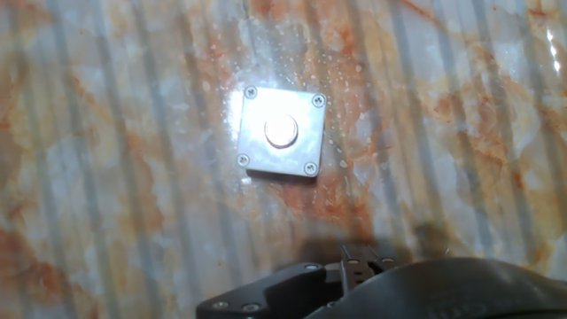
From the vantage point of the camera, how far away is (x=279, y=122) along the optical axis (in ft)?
1.134

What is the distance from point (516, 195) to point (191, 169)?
0.353m

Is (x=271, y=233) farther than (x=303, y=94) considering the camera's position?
Yes

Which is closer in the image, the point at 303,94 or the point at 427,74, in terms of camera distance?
the point at 303,94

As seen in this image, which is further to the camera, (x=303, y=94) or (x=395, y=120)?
(x=395, y=120)

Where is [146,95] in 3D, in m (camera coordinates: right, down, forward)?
(-0.155, -0.072, 0.437)

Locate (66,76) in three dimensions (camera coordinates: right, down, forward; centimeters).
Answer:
(-24.1, -9.2, 43.7)

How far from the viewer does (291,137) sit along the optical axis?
345mm

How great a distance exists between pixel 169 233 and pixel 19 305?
17.9cm

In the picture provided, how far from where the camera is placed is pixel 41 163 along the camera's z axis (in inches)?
17.14

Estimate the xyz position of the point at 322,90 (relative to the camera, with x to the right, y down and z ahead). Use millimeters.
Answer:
(37, -77, 438)

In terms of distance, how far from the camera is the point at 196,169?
436 millimetres

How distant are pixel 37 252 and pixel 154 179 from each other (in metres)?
0.148

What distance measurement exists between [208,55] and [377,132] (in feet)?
0.665

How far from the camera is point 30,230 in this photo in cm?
43.4

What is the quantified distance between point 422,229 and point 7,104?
0.470 m

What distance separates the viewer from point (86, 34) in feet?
1.436

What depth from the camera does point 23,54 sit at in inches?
17.17

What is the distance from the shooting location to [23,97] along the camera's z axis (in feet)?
1.429

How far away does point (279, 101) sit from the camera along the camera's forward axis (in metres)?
0.352

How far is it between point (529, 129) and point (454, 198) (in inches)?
4.34
